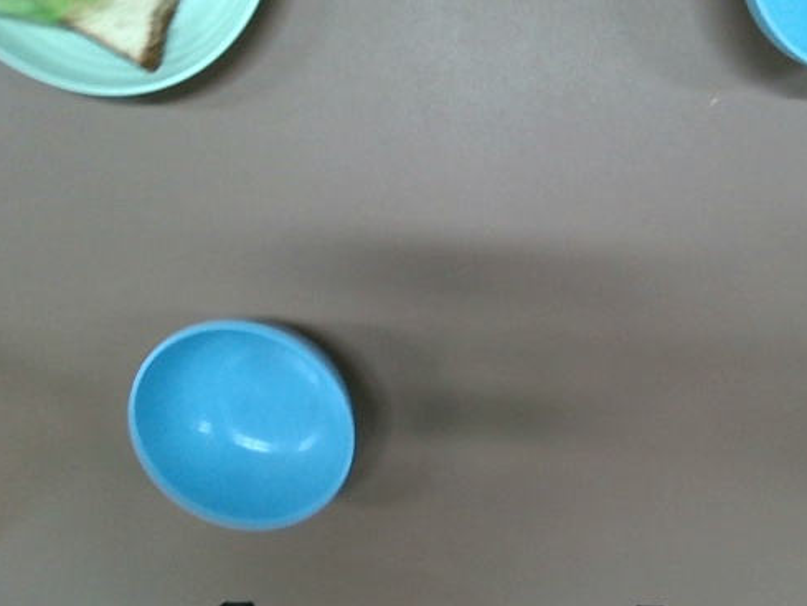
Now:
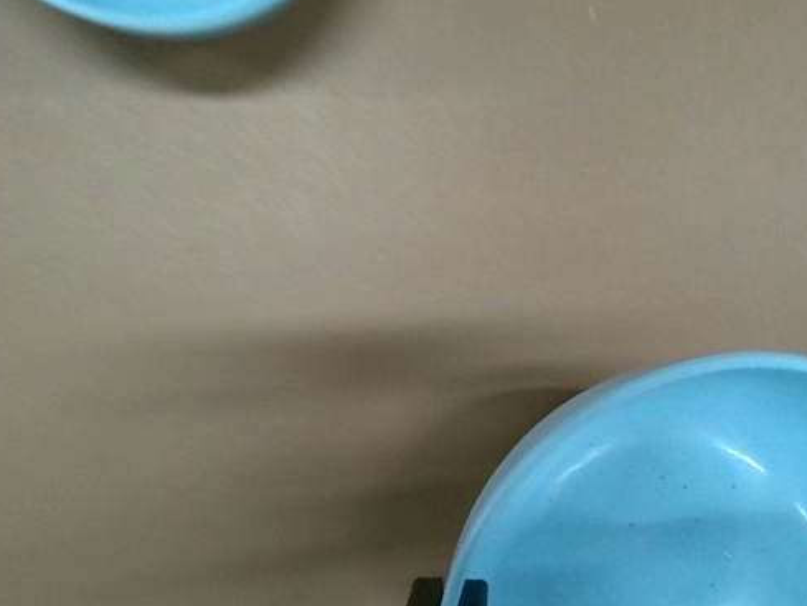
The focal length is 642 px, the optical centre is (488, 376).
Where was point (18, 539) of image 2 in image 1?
[619, 363]
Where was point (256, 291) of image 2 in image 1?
[803, 229]
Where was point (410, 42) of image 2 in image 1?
out of view
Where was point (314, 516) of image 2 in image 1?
[789, 383]
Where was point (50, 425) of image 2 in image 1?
[657, 296]
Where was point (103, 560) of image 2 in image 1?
[659, 386]
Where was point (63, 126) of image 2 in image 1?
[724, 110]
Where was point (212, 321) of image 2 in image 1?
[770, 245]
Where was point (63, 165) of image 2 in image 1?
[717, 135]
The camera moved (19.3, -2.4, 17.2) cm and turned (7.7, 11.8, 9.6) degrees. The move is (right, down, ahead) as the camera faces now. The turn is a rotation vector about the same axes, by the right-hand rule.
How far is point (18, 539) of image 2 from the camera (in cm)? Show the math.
Same point in image 1: (619, 363)
Lens distortion: small
Without the rotation = (619, 363) rotated by (-7.7, -11.8, -9.6) degrees = (489, 438)
Parallax in x = 489 − 18 = 471 px
Pixels from centre = 489 − 488 = 1 px
Depth = (focal length × move right − pixels from centre × move ahead) ÷ parallax = (642 × 19.3 − 1 × 17.2) ÷ 471 = (12390.6 − 17.2) ÷ 471 = 12373.4 ÷ 471 = 26.3 cm
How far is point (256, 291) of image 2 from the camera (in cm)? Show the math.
Same point in image 1: (803, 229)
Lens distortion: small
Without the rotation = (803, 229) rotated by (-7.7, -11.8, -9.6) degrees = (628, 289)
Parallax in x = 628 − 256 = 372 px
Pixels from centre = 628 − 488 = 140 px
Depth = (focal length × move right − pixels from centre × move ahead) ÷ parallax = (642 × 19.3 − 140 × 17.2) ÷ 372 = (12390.6 − 2408) ÷ 372 = 9982.6 ÷ 372 = 26.8 cm
